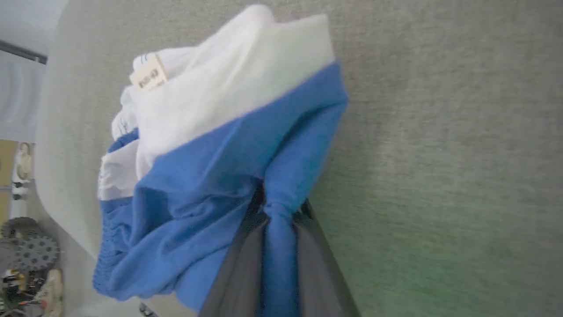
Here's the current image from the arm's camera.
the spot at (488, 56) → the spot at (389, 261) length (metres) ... 0.084
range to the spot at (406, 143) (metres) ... 0.085
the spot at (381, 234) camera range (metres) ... 0.090
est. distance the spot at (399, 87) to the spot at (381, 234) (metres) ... 0.061
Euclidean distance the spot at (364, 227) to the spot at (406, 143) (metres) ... 0.039
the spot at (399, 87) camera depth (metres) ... 0.087
